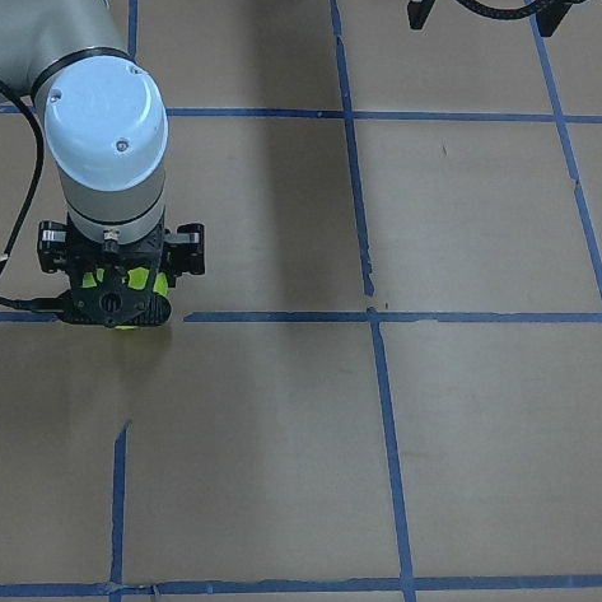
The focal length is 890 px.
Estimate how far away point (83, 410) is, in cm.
80.7
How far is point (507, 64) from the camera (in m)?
1.034
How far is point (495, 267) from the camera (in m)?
0.899
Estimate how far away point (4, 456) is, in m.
0.781
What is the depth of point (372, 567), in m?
0.751
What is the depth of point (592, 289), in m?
0.892
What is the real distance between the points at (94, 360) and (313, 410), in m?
0.208
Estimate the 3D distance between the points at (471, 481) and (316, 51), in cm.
49.2
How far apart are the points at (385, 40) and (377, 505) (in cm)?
52.4
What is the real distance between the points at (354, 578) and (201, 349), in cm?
23.7
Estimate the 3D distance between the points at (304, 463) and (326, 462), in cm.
1.9
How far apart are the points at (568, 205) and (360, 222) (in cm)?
22.6
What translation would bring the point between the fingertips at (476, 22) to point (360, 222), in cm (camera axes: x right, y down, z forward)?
-2.6, 15.2, 29.8
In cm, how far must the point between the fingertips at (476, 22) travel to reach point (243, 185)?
36.4
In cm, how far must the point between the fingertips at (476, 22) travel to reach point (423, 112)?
37.4
